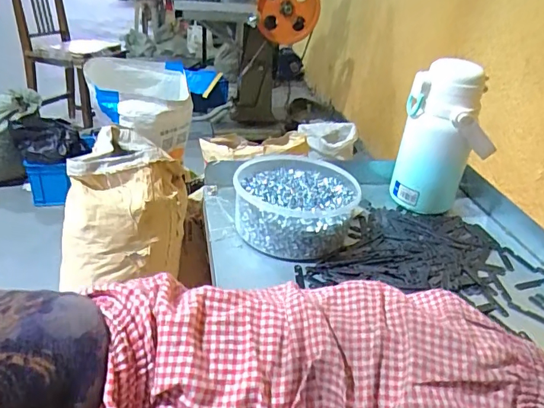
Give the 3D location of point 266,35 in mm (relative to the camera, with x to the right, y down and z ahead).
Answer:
(-29, -957, 2654)

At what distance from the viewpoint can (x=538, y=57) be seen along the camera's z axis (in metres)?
1.588

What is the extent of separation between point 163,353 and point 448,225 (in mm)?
490

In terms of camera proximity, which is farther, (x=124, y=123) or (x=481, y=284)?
(x=124, y=123)

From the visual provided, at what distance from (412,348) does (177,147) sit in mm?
1416

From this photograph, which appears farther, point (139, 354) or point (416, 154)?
point (416, 154)

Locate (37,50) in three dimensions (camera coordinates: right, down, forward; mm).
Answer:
(-1241, -809, 2459)

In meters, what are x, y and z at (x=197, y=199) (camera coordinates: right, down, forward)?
(-0.270, -0.016, 1.693)

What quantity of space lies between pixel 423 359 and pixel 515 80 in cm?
169.1

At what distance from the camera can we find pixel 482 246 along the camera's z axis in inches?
23.36

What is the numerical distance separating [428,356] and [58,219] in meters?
2.044

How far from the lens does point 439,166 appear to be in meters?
0.623

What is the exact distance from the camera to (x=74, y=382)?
0.216 m

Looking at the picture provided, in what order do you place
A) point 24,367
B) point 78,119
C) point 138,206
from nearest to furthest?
1. point 24,367
2. point 138,206
3. point 78,119

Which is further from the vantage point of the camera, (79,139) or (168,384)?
(79,139)

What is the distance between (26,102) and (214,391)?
2.168m

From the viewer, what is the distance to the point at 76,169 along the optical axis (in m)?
1.172

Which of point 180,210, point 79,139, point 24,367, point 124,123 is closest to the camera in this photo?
point 24,367

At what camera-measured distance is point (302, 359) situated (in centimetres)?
25.7

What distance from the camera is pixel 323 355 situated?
0.253 meters

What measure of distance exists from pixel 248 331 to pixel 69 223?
105.0 centimetres

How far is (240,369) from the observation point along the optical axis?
0.249 metres

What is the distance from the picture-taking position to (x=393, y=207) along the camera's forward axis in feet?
2.183
